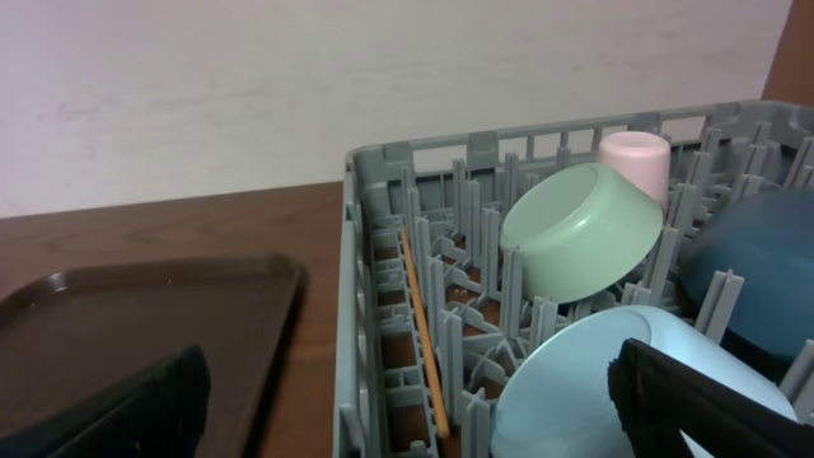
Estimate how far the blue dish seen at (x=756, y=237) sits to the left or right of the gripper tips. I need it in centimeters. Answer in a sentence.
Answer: Laterally, the blue dish lies away from the gripper tips by 21.3 centimeters to the right.
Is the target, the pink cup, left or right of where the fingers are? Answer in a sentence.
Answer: Relative to the gripper, the pink cup is on the right.
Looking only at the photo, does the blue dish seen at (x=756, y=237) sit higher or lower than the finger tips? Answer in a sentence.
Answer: The blue dish seen at (x=756, y=237) is higher in the photo.
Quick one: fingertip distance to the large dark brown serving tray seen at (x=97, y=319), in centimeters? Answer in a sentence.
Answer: From the fingertips, the distance to the large dark brown serving tray comes to 43.9 centimeters.
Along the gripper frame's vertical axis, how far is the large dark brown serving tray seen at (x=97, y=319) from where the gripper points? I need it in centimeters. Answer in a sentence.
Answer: The gripper's vertical error to the large dark brown serving tray seen at (x=97, y=319), expressed in its own frame, is 18.1 centimeters down.
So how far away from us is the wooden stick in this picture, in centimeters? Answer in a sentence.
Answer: The wooden stick lies at roughly 38.3 centimeters from the camera.
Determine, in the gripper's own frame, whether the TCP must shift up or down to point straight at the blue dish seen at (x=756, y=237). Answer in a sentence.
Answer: For pointing at the blue dish seen at (x=756, y=237), the required vertical shift in the end effector's frame is down.
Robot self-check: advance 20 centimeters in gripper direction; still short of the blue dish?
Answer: No.
